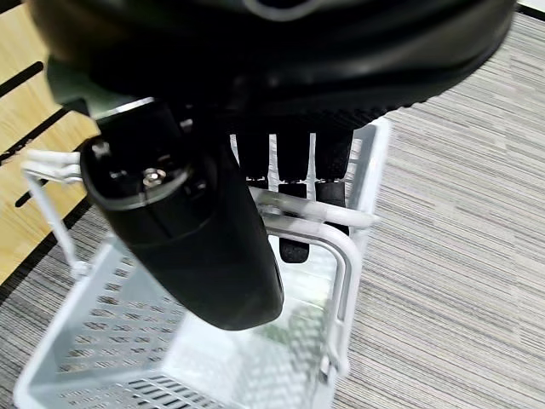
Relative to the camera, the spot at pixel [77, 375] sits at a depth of 251 mm.
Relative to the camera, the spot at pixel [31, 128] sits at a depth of 448 mm.
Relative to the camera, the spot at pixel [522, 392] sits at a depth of 558 mm.
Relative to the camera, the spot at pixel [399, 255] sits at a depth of 723 mm.
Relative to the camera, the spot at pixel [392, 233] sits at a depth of 760 mm.
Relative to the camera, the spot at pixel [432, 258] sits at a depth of 725 mm.
